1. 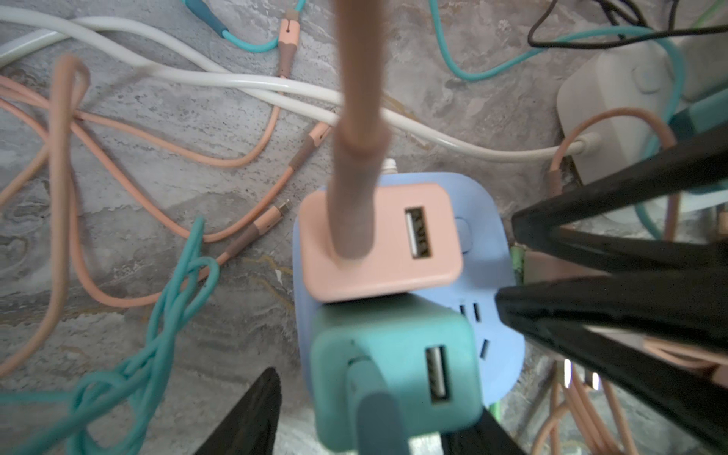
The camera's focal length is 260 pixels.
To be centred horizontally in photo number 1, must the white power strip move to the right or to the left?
left

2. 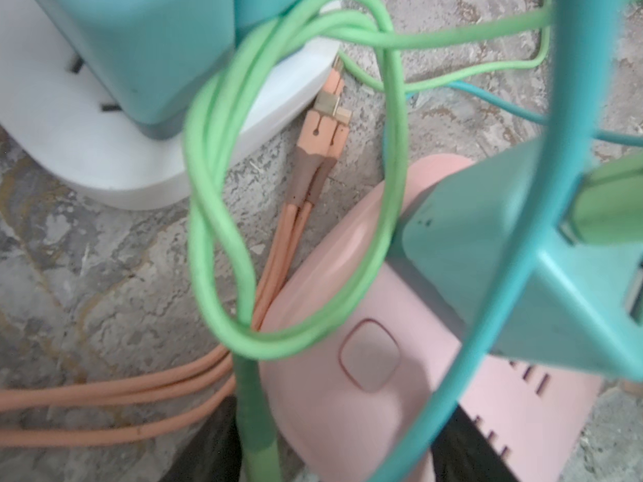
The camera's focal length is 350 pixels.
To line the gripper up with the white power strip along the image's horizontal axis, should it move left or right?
left

